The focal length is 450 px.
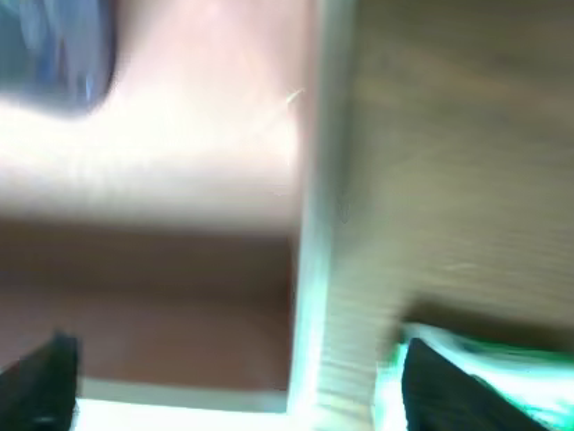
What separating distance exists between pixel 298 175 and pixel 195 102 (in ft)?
0.200

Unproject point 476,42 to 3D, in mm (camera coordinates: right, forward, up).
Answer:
(84, 211, 78)

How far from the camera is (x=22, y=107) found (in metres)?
0.212

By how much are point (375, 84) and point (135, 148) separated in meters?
0.119

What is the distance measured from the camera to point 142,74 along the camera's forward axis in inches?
8.26

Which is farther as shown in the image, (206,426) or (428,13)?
(206,426)

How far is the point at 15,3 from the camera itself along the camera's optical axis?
12.8 cm

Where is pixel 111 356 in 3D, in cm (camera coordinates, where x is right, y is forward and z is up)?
(-7.0, 17.4, -5.7)

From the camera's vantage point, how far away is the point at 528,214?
225mm

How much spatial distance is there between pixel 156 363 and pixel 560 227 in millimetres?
194

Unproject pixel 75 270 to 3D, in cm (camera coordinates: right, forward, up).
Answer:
(-11.2, 22.7, -2.9)

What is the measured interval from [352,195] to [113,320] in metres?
0.129

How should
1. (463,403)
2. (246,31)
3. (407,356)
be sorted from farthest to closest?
(246,31), (407,356), (463,403)

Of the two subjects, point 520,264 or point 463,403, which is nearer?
point 463,403

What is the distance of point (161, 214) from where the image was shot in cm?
22.2

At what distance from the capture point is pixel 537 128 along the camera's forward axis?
0.715 feet

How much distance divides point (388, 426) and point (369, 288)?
0.242 ft

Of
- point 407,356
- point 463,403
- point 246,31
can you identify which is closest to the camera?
point 463,403

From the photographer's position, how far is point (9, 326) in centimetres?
19.1

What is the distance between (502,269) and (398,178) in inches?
2.66

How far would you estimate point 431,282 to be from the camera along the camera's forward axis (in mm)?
231

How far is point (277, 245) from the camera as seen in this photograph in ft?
0.742
